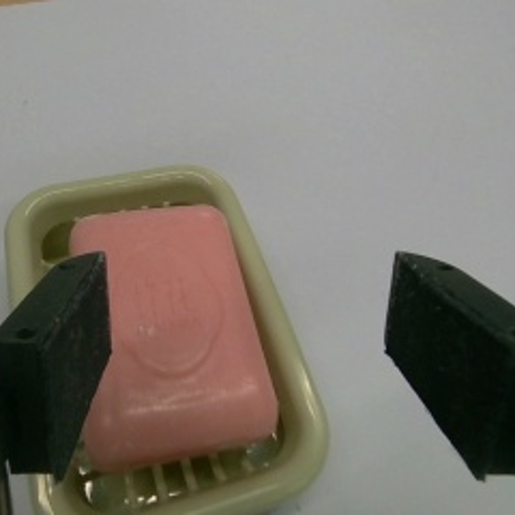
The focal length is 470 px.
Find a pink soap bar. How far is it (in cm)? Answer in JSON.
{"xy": [185, 404], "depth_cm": 12.2}
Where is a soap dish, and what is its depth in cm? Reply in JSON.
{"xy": [245, 479], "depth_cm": 12.6}
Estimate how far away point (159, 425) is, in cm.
12.0
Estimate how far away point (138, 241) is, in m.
0.14
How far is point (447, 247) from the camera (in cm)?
21.1
